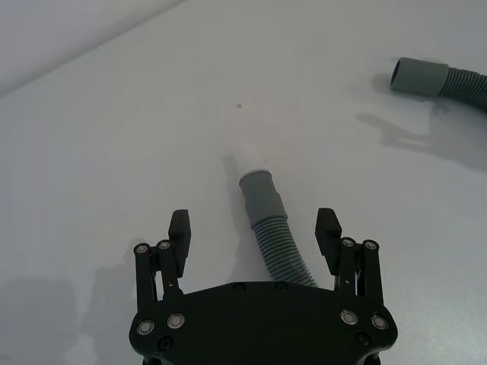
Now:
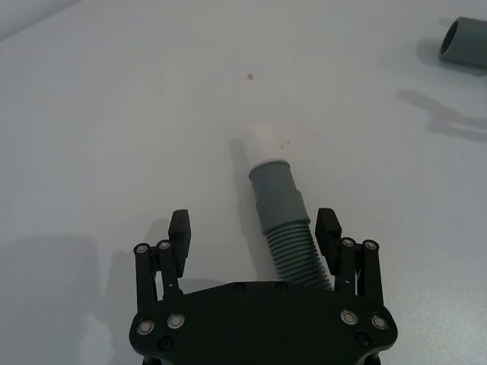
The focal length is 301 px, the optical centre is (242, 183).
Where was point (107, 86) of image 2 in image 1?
[119, 115]
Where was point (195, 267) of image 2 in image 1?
[195, 257]
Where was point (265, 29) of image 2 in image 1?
[248, 67]
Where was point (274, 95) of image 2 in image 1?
[256, 120]
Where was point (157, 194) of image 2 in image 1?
[162, 201]
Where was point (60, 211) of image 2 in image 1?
[83, 216]
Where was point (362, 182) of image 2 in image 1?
[329, 187]
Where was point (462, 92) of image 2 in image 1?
[409, 115]
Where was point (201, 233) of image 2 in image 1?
[199, 231]
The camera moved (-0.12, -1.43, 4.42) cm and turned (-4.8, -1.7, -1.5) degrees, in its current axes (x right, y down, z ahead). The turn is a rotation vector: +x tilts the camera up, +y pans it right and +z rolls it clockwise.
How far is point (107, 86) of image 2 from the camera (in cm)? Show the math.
Same point in image 1: (119, 115)
Lens distortion: small
Without the rotation = (119, 115) rotated by (4.8, 1.7, 1.5) degrees = (129, 86)
Disparity in x = 129 - 107 = 22 px
Pixels from centre = 129 - 242 = -113 px
Depth = (focal length · move right - pixels from centre · move ahead) / disparity = (301 · (-0.12) - (-113) · 4.42) / 22 = (-36.12 - (-499.46)) / 22 = 463.34 / 22 = 21.1 cm
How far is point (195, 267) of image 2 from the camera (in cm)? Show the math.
Same point in image 1: (195, 257)
Lens distortion: small
Without the rotation = (195, 257) rotated by (4.8, 1.7, 1.5) degrees = (203, 229)
Disparity in y = 229 - 267 = -38 px
Pixels from centre = 229 - 183 = 46 px
Depth = (focal length · move down - pixels from centre · move ahead) / disparity = (301 · (-1.43) - 46 · 4.42) / (-38) = (-430.43 - 203.32) / (-38) = -633.75 / (-38) = 16.7 cm
